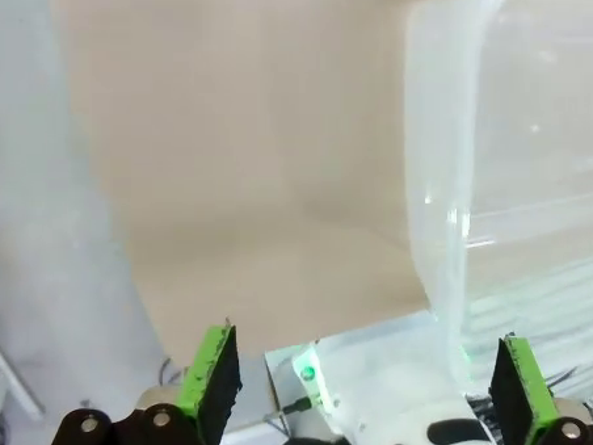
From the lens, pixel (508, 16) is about 0.24 m away.
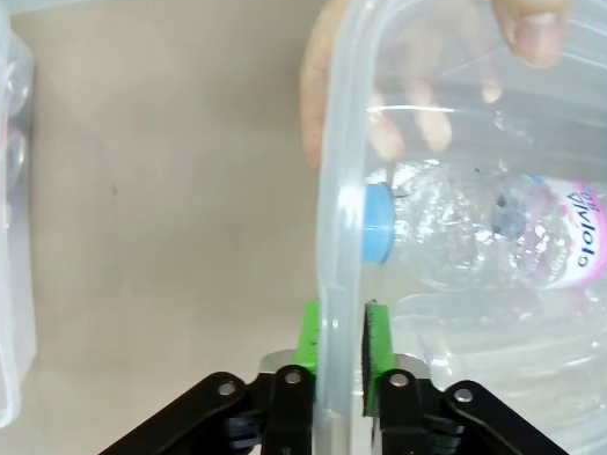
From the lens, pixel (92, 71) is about 0.31 m away.
